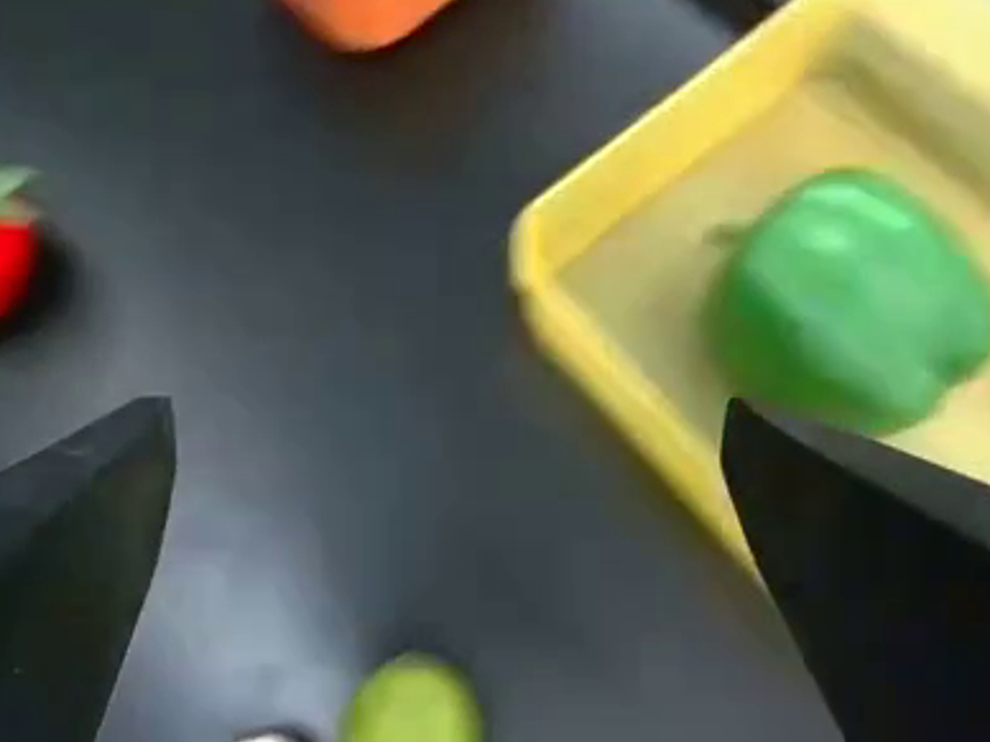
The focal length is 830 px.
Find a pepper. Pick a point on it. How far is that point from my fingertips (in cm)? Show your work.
Where the fingertips would meet: at (472, 442), depth: about 10.9 cm
Pepper: at (853, 327), depth: about 24.2 cm
Ahead = object depth - fingertip depth = 24.2 - 10.9 = 13.3 cm
Right of the fingertips: about 12.5 cm
Down from the fingertips: about -1.1 cm
Distance = sqrt(ahead^2 + right^2 + down^2) = sqrt(13.3^2 + 12.5^2 + (-1.1)^2) = 18.3 cm
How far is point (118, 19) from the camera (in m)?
0.38
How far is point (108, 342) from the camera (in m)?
0.33
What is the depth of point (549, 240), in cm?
29.1
